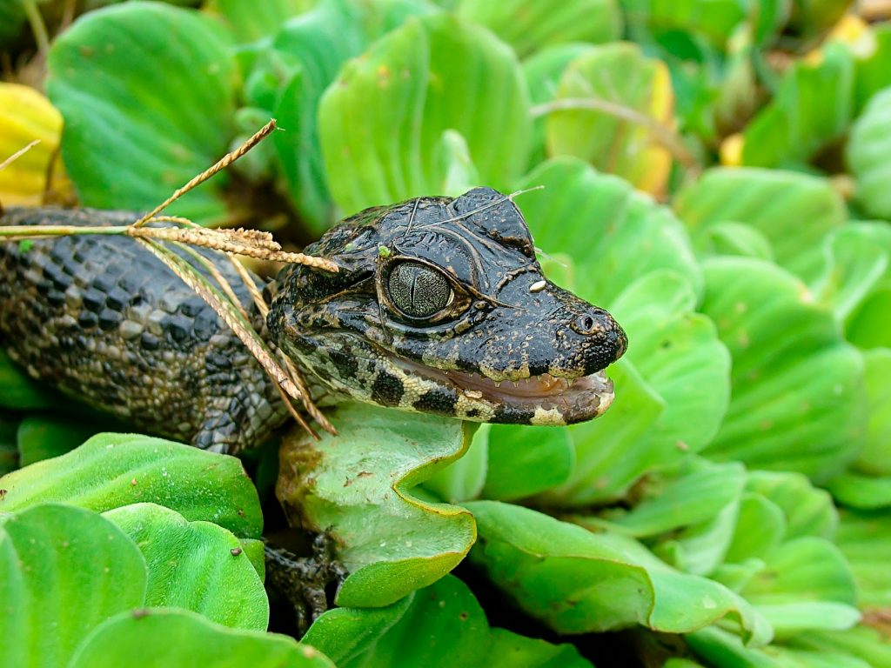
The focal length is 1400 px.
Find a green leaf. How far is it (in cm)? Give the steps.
Pixel: (595, 579)
Edge pixels: (478, 542), (769, 632)
Span in pixels = sqrt((769 - 478)^2 + (632 - 542)^2) = 305 px
Real span: about 4.8 cm
Depth = focal length * real span / span in pixels = 1400 * 4.8 / 305 = 22.0 cm
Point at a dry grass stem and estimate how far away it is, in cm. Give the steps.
Pixel: (233, 244)
Edge pixels: (126, 228), (335, 263)
Span in pixels = sqrt((335 - 126)^2 + (263 - 228)^2) = 212 px
Real span: about 3.0 cm
Depth = focal length * real span / span in pixels = 1400 * 3.0 / 212 = 19.8 cm
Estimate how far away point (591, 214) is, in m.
0.290
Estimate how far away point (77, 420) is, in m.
0.264
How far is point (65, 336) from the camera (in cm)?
25.6
